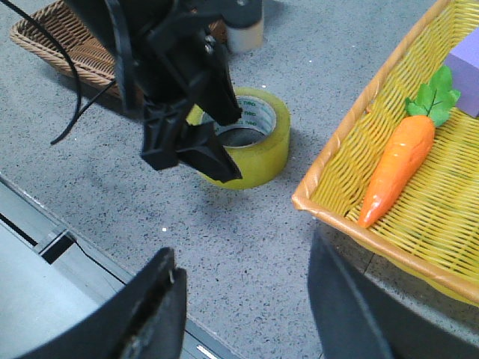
distance camera the orange carrot at (x=397, y=168)
A: 13.5 in B: 9.3 in C: 6.4 in D: 4.4 in
A
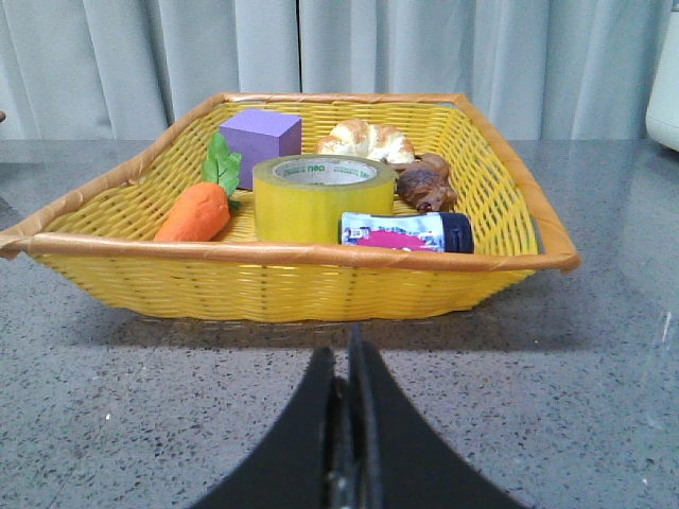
distance camera the bun
A: 5.3 in B: 10.2 in C: 19.7 in
C
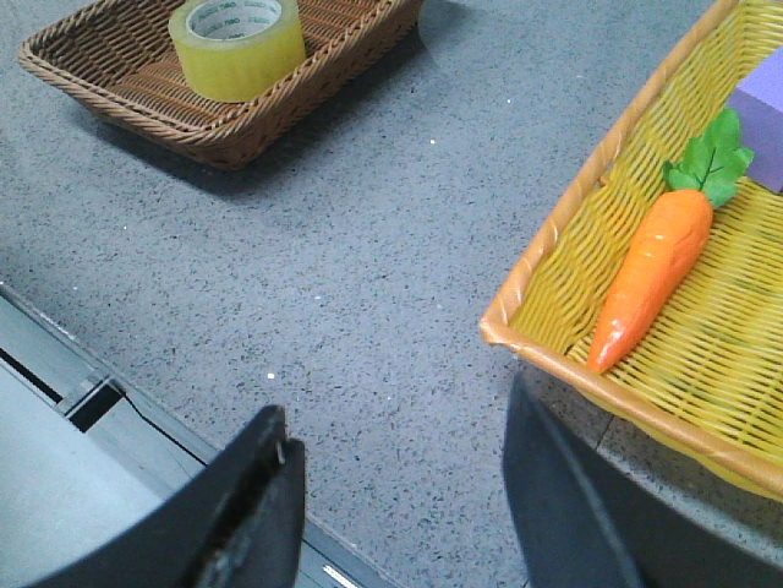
distance camera the orange carrot at (x=652, y=276)
A: 2.4 in B: 4.3 in C: 7.6 in D: 13.5 in
D
